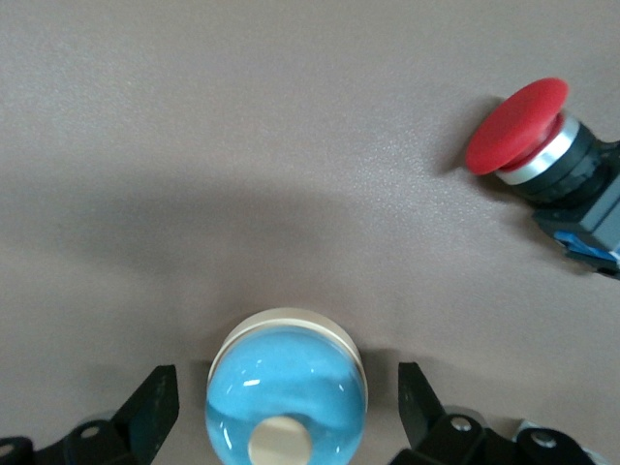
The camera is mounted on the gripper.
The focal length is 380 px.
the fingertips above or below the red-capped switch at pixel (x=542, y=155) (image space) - below
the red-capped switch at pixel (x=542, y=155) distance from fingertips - 12.8 cm
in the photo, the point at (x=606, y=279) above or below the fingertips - above
